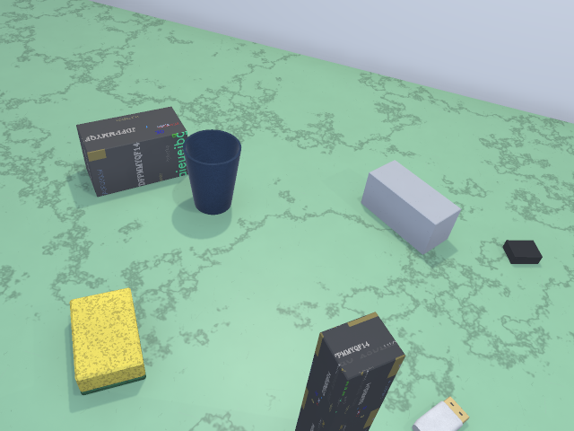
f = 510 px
> What's the distance between the block at column 522, row 251 and the box at column 410, row 206, in cm? No need to be exact.
16 cm
> Is the plug at column 442, row 417 or the block at column 522, row 251 the nearer one?
The plug
> Relative to the surface at column 105, row 342, how far back does the box at column 410, row 206 sit, in cm? No need to be exact.
14 cm
